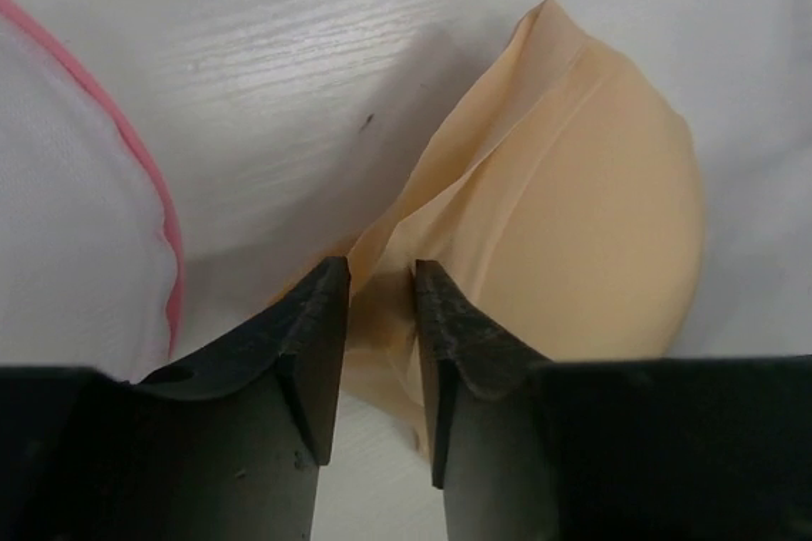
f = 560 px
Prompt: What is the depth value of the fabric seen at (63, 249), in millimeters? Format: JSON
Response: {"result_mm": 135}

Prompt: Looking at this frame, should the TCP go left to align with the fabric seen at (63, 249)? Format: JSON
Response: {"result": true}

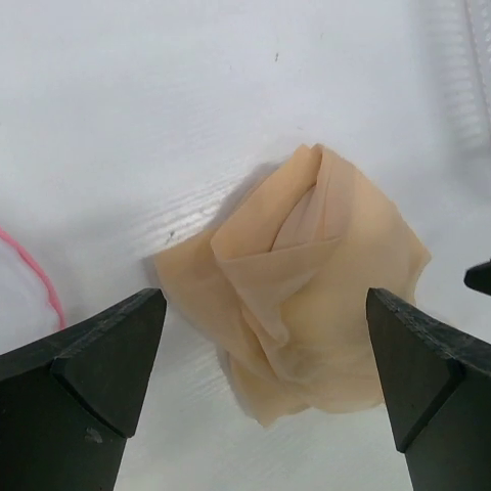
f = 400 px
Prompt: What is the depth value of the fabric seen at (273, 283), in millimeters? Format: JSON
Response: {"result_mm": 209}

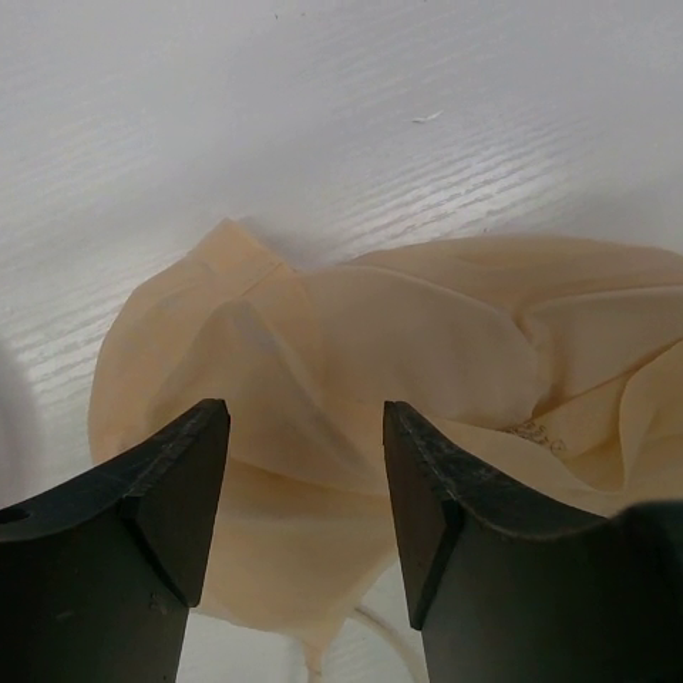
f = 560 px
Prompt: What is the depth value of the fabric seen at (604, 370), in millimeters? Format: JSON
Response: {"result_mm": 189}

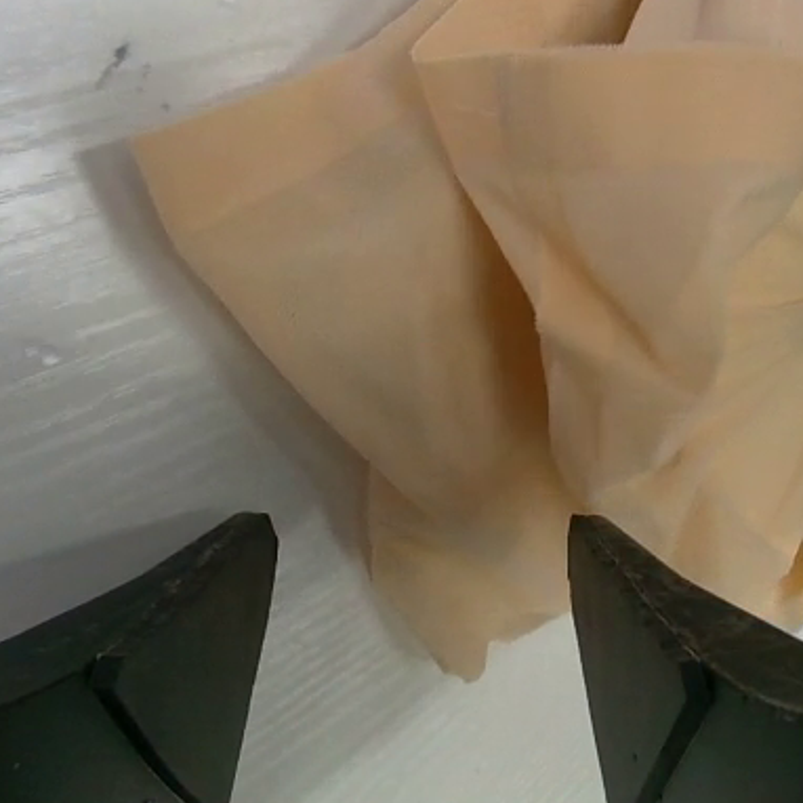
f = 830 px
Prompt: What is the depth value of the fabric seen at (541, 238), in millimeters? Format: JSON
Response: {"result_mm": 129}

